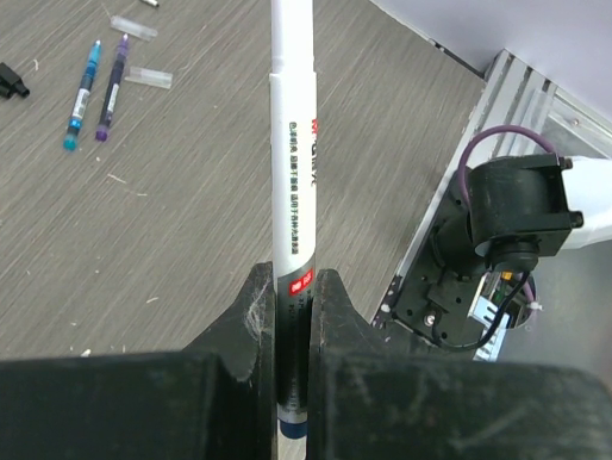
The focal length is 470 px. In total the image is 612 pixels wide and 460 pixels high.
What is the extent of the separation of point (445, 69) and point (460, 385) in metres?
0.605

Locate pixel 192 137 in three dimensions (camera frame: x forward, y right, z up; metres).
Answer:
(0.446, -0.110, 0.089)

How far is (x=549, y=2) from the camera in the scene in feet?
1.813

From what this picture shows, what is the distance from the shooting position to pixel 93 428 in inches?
1.40

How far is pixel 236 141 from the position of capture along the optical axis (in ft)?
1.506

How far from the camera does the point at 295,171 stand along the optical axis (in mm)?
101

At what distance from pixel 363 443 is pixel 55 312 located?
0.386m

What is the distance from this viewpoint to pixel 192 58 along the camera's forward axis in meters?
0.475

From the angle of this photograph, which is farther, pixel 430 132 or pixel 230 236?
pixel 430 132

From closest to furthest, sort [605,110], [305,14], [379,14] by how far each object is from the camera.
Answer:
1. [305,14]
2. [379,14]
3. [605,110]

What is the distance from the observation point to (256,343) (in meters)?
0.086

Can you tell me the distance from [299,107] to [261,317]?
0.146 ft

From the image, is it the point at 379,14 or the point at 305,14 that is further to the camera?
the point at 379,14

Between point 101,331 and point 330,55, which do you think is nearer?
point 101,331

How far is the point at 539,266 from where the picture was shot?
52.1 cm

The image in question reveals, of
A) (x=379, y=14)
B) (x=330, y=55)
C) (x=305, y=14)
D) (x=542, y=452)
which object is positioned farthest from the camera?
(x=379, y=14)

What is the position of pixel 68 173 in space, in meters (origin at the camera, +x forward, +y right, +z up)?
(0.399, -0.207, 0.049)

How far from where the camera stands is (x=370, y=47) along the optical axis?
0.554 m

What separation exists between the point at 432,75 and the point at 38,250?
469 mm

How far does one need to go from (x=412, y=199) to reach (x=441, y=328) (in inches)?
5.39

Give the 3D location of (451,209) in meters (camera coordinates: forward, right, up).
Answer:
(0.498, 0.155, 0.022)

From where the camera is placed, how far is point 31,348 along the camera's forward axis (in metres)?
0.348

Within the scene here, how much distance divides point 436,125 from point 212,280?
1.042 feet
